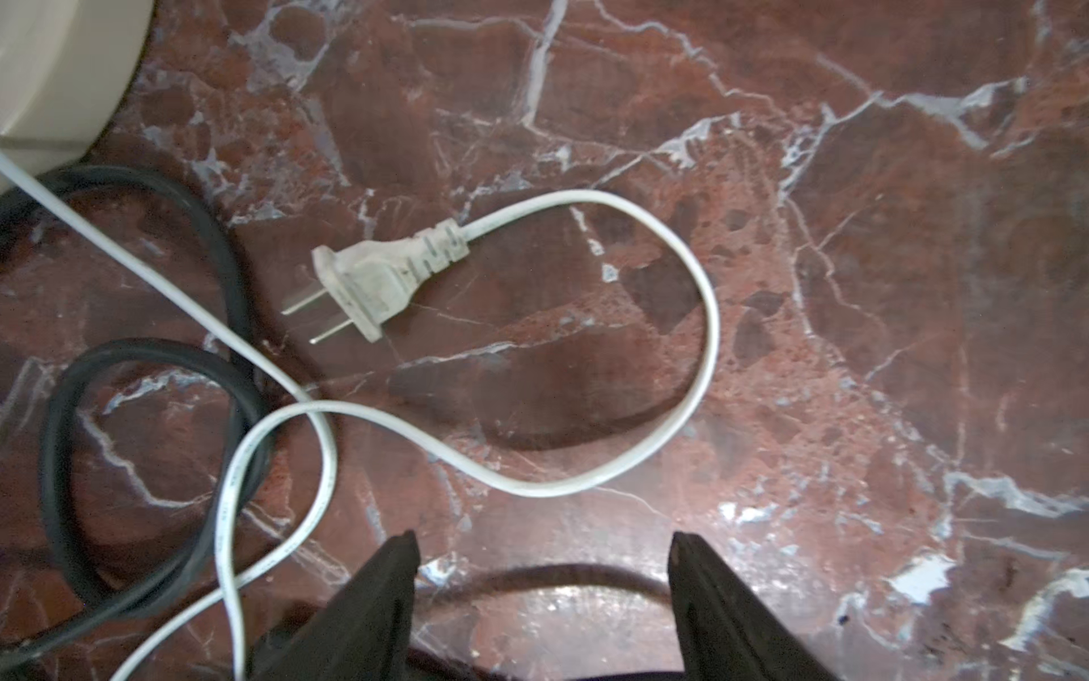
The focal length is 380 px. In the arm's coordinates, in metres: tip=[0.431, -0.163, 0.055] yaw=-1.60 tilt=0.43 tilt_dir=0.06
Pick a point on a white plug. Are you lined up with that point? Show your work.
White plug: pixel (372, 275)
Where the gripper would land: (546, 489)
Offset right in the picture ~ -0.053 m
Offset up in the picture ~ 0.067 m
Picture right, in the arm's axes = (cos(yaw), sin(yaw)) = (cos(-1.60), sin(-1.60)) = (-0.029, -1.000)
Picture up, in the arm's axes = (-sin(yaw), cos(yaw)) = (1.000, -0.029)
Move = offset right * picture right + offset up * picture up = -0.053 * (-0.029, -1.000) + 0.067 * (1.000, -0.029) = (0.069, 0.051) m
Target = tip + move = (0.431, -0.163) + (0.069, 0.051) = (0.500, -0.112) m
Length of the move = sqrt(0.069**2 + 0.051**2) = 0.086 m
Lined up (within 0.02 m)? 0.086 >= 0.02, so no
